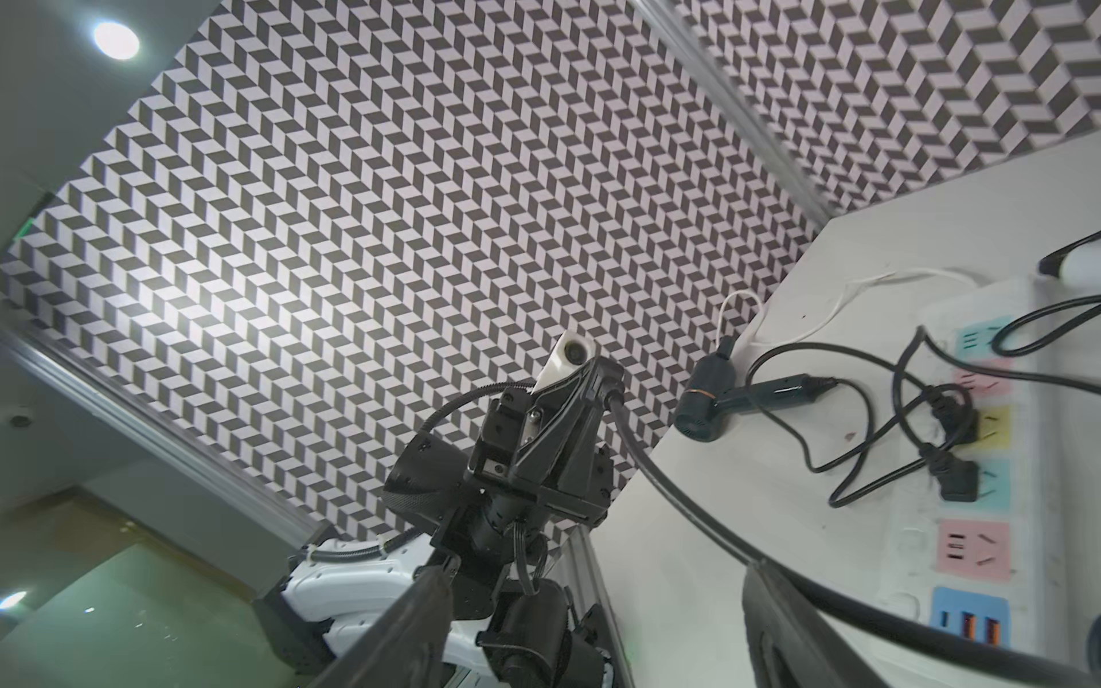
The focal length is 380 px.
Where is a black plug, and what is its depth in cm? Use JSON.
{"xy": [953, 471], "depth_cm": 24.9}
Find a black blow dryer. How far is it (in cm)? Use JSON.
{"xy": [713, 397], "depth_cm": 54.0}
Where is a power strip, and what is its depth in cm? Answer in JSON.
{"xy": [972, 577], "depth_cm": 22.0}
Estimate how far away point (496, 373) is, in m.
0.683
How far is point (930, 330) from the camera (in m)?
0.355
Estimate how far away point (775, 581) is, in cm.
7.7
